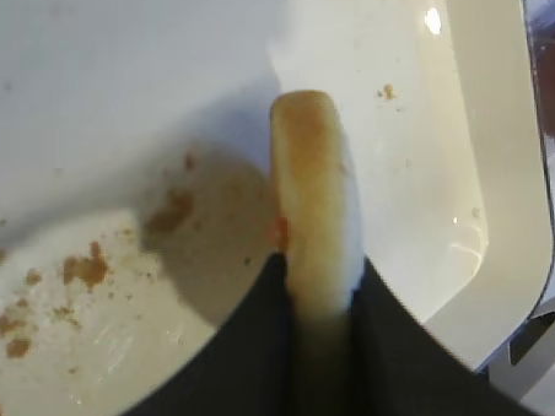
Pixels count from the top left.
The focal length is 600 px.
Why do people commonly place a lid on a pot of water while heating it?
A lid retains heat, so the water boils sooner.
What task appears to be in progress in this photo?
A gripper appears to be picking up or placing an elongated, yellowish item.
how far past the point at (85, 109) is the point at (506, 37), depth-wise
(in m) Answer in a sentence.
It's 0.045m deeper.
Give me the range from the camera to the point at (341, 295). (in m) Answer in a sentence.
Its depth is about 0.102m.
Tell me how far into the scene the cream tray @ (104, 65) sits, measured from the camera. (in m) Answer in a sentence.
Its depth is about 0.142m.
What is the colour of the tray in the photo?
The tray is a whitish cream colour.
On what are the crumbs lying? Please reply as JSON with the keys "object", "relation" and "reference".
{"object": "crumbs", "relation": "on", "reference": "tray"}
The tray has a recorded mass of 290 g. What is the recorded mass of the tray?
290 g
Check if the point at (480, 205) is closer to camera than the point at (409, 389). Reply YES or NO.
NO
